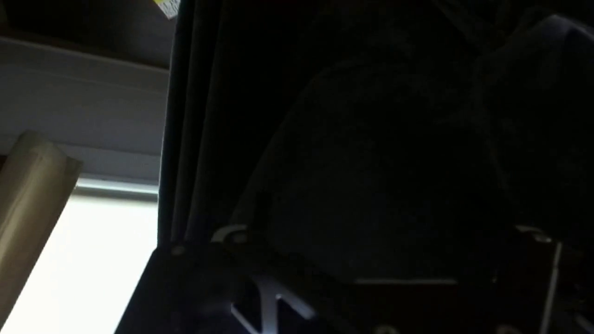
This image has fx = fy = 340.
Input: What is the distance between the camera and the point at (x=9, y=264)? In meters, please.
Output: roughly 0.885 m
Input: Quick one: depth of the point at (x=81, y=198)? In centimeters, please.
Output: roughly 111.5 cm
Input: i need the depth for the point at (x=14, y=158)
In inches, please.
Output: roughly 40.3 in
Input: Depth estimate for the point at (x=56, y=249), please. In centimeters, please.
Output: roughly 101.1 cm
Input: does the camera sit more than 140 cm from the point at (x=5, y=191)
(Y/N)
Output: N
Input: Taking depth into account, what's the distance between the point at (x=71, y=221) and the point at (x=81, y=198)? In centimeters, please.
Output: roughly 8.6 cm
